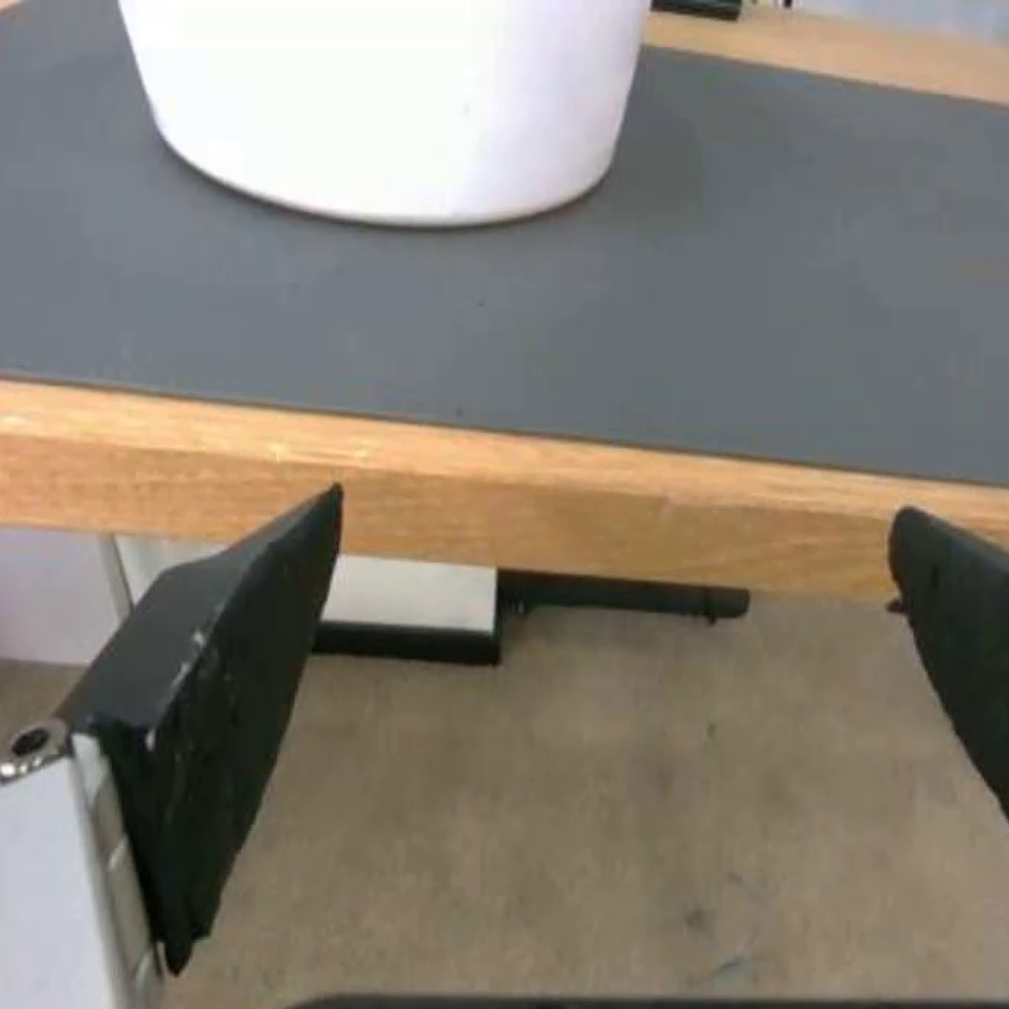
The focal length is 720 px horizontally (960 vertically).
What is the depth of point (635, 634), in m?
1.229
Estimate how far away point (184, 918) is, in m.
0.082
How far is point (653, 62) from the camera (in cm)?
44.5
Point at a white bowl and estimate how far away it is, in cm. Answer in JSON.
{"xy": [399, 112], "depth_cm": 21.4}
